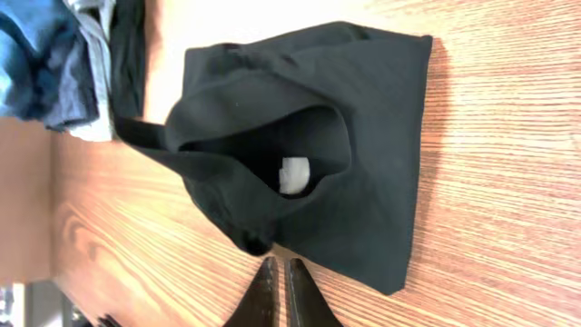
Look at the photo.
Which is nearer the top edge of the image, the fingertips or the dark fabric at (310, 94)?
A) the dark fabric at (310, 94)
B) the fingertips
A) the dark fabric at (310, 94)
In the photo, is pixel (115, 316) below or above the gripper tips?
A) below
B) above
A) below
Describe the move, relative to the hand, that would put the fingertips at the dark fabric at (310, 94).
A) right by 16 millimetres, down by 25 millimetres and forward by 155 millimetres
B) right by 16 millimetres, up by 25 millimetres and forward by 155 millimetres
B) right by 16 millimetres, up by 25 millimetres and forward by 155 millimetres
